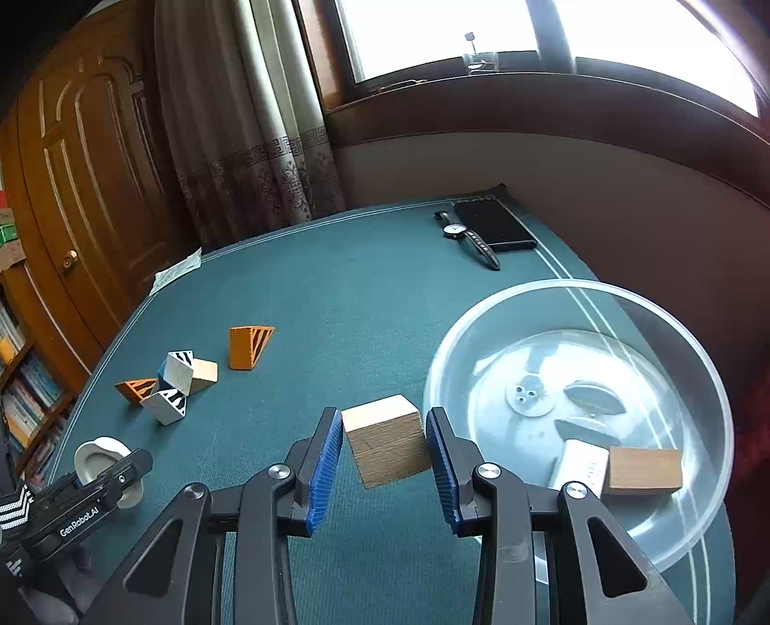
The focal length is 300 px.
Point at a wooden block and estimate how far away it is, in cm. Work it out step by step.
Position in the image: (383, 431)
Opposite edges: (352, 450), (422, 429)
Size in pixels = sqrt((422 - 352)^2 + (450 - 429)^2) = 73 px
Physical size ≈ 2.8 cm
Depth = focal length * physical size / size in pixels = 300 * 2.8 / 73 = 11.5 cm
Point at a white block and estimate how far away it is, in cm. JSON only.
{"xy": [167, 404], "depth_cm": 21.3}
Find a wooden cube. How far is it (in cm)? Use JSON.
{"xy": [204, 369], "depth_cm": 25.8}
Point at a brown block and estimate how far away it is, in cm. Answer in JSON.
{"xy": [247, 339], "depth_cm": 26.0}
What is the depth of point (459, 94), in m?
0.387
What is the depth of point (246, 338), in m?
0.261
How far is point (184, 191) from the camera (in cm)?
75.3
